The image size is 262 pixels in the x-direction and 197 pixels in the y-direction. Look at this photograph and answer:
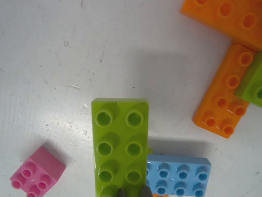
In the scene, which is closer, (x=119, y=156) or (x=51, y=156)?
(x=119, y=156)

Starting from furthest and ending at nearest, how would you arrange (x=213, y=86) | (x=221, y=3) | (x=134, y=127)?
(x=213, y=86) → (x=221, y=3) → (x=134, y=127)

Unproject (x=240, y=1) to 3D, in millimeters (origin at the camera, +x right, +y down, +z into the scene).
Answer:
(70, -58, 110)

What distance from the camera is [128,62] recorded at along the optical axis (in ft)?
0.411

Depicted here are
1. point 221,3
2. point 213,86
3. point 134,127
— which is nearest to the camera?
point 134,127

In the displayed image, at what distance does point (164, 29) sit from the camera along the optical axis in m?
0.121

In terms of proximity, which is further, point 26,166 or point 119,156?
point 26,166

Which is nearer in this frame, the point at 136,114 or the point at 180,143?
the point at 136,114

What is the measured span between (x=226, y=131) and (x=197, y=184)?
0.049 m

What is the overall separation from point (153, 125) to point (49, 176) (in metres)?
0.101

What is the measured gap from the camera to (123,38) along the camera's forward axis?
0.395ft

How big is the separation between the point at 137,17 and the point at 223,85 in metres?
0.082

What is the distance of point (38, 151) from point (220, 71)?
0.165m

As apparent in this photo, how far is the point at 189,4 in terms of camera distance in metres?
0.107

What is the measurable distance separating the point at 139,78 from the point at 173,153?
7.5cm

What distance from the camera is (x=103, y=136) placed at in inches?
3.20

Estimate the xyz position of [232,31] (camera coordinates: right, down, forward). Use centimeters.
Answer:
(6.7, -4.2, 11.4)

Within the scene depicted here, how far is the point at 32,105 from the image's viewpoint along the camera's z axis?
0.128 m

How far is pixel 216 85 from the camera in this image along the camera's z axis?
12.9 centimetres

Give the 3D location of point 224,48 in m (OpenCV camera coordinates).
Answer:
(0.071, -0.036, 0.130)

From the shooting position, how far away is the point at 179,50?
126mm

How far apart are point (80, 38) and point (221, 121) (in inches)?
5.06

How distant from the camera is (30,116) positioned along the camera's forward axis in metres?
0.130
